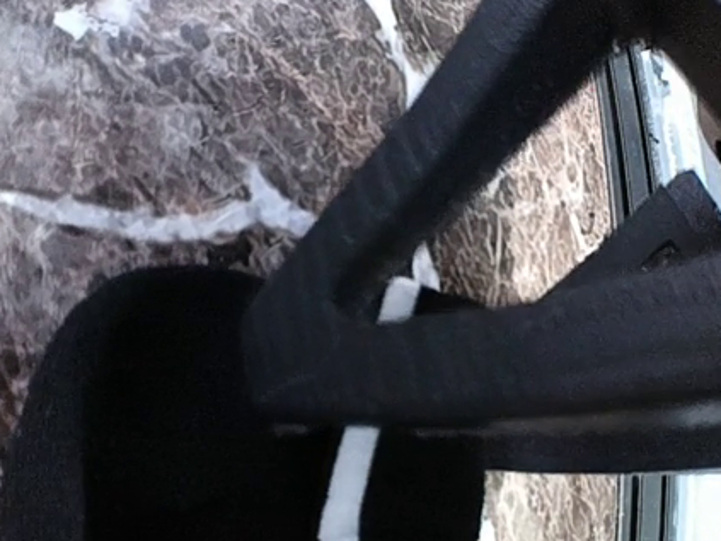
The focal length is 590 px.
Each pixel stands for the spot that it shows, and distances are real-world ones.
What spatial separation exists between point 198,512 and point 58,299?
36mm

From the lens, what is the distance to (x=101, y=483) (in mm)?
67

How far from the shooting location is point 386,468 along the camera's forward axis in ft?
0.26

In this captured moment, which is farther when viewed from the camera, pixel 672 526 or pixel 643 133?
pixel 643 133

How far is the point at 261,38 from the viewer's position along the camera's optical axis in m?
0.11

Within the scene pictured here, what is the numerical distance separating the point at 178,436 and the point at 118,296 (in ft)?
0.07

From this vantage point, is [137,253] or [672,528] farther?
[672,528]

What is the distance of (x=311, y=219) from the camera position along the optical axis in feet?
0.35

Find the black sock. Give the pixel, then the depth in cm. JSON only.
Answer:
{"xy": [178, 502], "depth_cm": 7.4}

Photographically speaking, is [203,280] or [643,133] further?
[643,133]

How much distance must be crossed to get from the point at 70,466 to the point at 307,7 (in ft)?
0.32

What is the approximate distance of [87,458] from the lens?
6.7cm

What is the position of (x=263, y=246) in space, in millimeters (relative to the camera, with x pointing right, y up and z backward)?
(-17, 4, -99)

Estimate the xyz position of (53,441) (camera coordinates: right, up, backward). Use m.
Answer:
(-0.039, -0.021, -0.065)

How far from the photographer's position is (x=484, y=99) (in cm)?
6.2

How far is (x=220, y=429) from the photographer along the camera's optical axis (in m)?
0.08

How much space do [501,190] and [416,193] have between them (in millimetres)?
89

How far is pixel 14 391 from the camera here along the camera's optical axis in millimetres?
68
